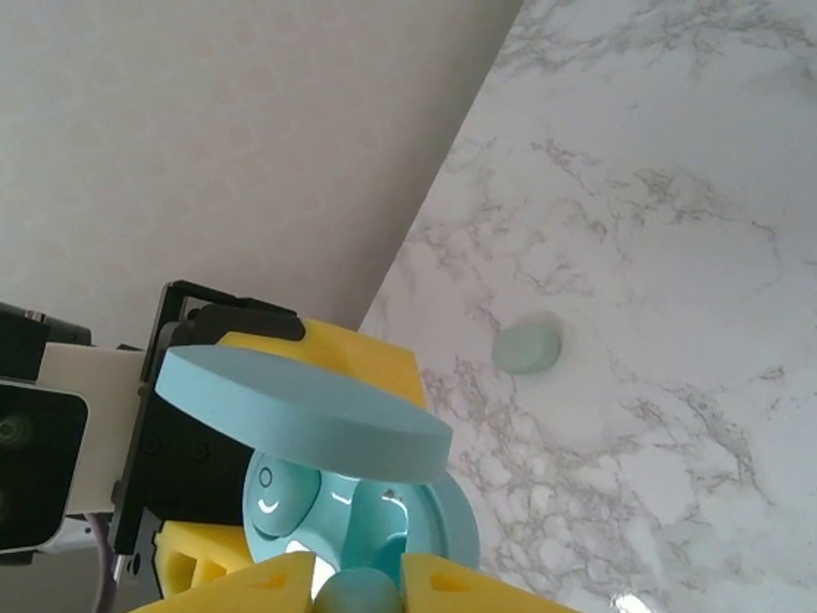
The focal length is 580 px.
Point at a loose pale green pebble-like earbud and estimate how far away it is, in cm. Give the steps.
Pixel: (528, 347)
Endpoints: (492, 360), (561, 334)
Size in the image = √((561 − 492)² + (360 − 334)²) = 74 px
Real size ≈ 6.4 cm
Depth = focal length × real size / size in the image = 580 × 6.4 / 74 = 50.2 cm
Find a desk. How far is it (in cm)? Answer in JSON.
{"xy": [650, 222], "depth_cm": 45.1}
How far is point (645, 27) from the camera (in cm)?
50.5
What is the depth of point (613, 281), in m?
0.464
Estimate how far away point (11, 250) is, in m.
0.625
